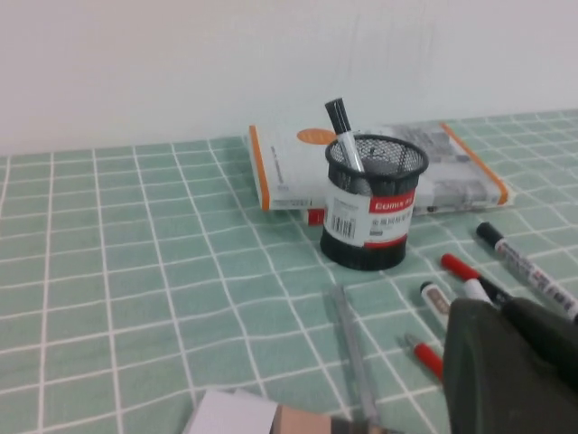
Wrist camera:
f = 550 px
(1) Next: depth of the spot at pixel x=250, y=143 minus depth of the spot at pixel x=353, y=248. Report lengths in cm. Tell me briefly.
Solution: By about 19.1 cm.
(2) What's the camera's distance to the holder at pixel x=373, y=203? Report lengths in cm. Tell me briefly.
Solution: The depth is 47.9 cm.
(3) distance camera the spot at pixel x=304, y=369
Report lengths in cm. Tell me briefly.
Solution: It's 40.6 cm away.
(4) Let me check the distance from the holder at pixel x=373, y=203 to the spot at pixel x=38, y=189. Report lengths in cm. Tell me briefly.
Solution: About 40.8 cm.
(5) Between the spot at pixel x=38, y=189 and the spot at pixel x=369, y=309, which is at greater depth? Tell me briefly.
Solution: The spot at pixel x=38, y=189 sits farther back.
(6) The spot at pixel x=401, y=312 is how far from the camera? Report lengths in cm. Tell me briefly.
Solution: That's 46.6 cm.
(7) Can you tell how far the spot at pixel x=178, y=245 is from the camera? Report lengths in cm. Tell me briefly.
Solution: It's about 55.5 cm away.
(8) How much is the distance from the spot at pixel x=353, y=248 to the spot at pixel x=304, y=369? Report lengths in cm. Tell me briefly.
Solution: ~14.3 cm
